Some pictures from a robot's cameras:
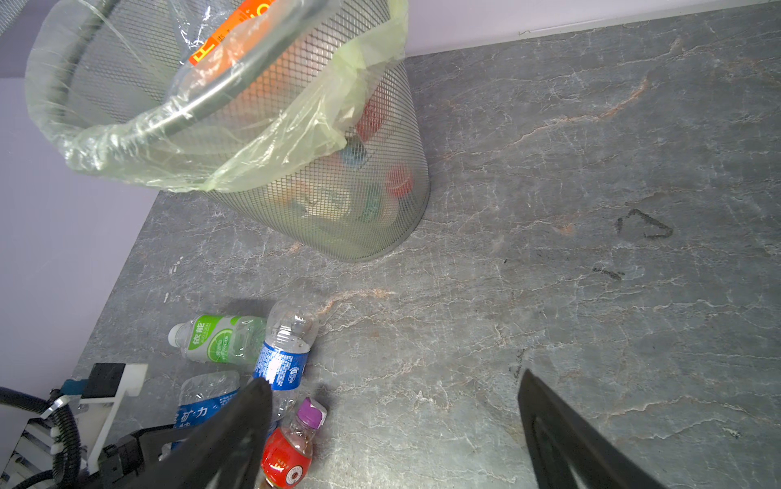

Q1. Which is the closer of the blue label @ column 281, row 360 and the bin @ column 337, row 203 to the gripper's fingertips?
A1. the bin

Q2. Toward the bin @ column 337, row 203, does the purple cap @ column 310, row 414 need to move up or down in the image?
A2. up

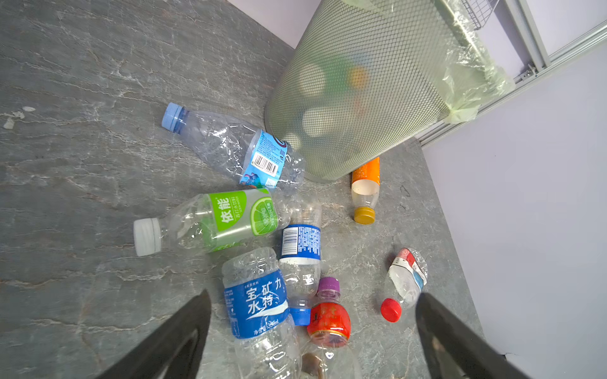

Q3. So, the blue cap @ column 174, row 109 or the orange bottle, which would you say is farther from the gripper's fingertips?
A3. the orange bottle

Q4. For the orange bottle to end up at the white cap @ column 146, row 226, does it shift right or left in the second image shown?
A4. left

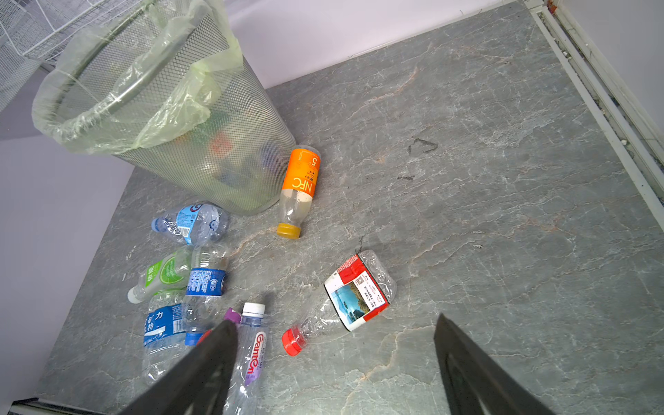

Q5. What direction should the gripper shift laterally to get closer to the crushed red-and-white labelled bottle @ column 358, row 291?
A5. right

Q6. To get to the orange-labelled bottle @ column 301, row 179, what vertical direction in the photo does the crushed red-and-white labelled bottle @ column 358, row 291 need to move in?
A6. up

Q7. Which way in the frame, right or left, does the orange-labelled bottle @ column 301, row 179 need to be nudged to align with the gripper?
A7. right

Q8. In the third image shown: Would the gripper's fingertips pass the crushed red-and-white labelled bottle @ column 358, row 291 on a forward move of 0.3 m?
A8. yep

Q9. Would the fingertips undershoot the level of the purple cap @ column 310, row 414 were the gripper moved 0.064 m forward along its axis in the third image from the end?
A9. yep

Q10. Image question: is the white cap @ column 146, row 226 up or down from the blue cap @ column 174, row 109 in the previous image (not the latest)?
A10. down

